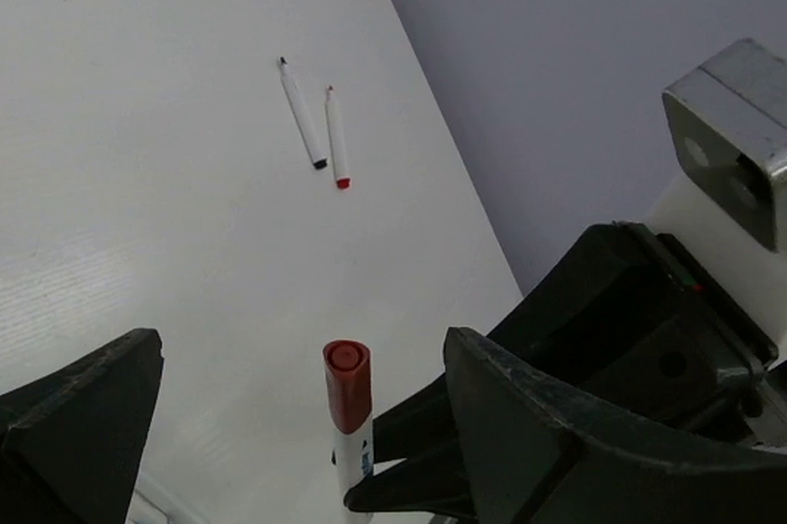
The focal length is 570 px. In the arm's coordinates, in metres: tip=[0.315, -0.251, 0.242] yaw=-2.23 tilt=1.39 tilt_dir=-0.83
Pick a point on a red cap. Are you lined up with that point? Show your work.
Red cap: at (346, 359)
Going straight down, the gripper lands at: (25, 437)
Offset right in the image ≈ 0.008 m
Offset up in the image ≈ -0.007 m (as if seen from straight overhead; perspective puts the point's pixel above the landing spot)
Image right, in the arm's axes = (cos(yaw), sin(yaw)) = (cos(-2.23), sin(-2.23)) = (-0.612, -0.790)
Image up, in the arm's axes = (-sin(yaw), cos(yaw)) = (0.790, -0.612)
Move = offset right × image right + offset up × image up = 0.008 × (-0.612, -0.790) + (-0.007) × (0.790, -0.612) = (-0.010, -0.002) m
Target = tip + move = (0.315, -0.251) + (-0.010, -0.002) = (0.305, -0.253) m
Distance to move = √((-0.010)² + (-0.002)²) = 0.010 m
Lined up (within 0.02 m)? 0.010 < 0.02, so yes
